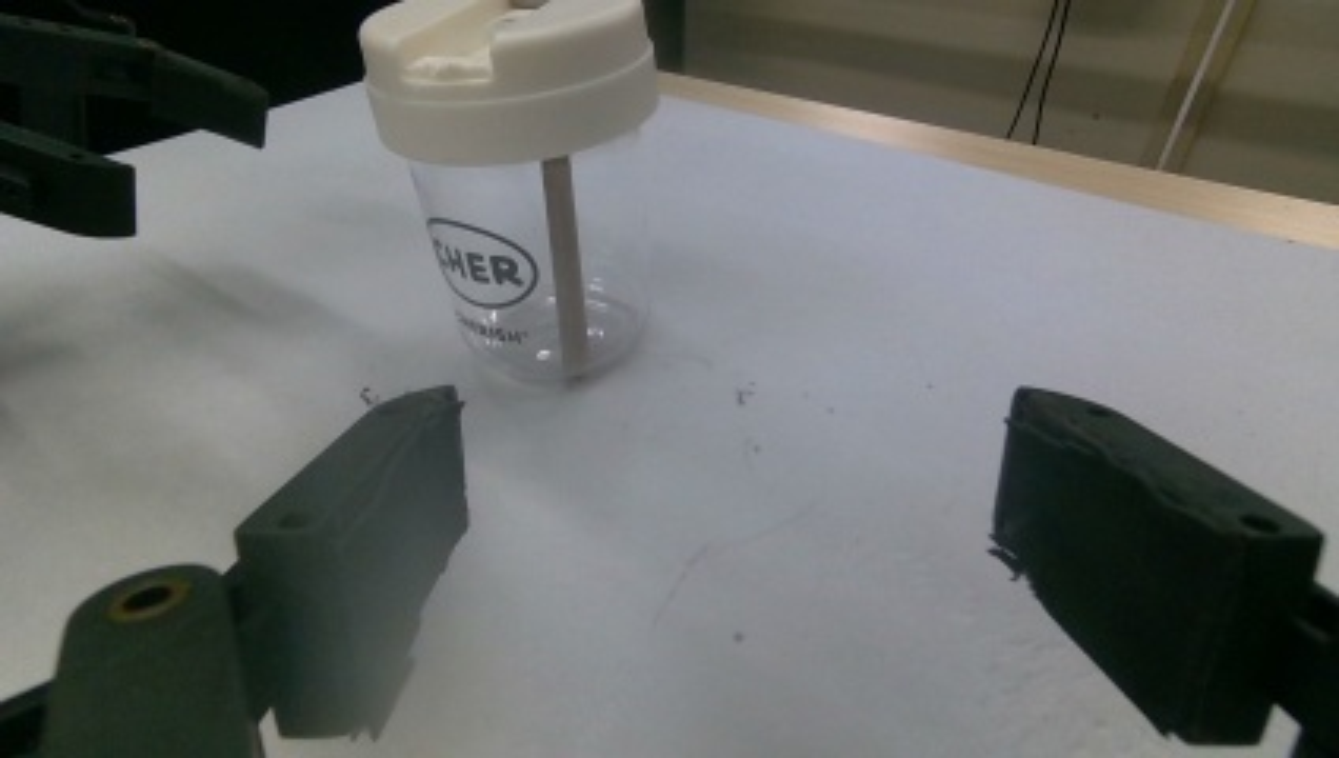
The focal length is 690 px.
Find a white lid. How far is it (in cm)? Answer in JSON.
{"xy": [503, 83], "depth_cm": 16.7}
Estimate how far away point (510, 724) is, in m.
0.152
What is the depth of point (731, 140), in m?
0.404
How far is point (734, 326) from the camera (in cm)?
26.3
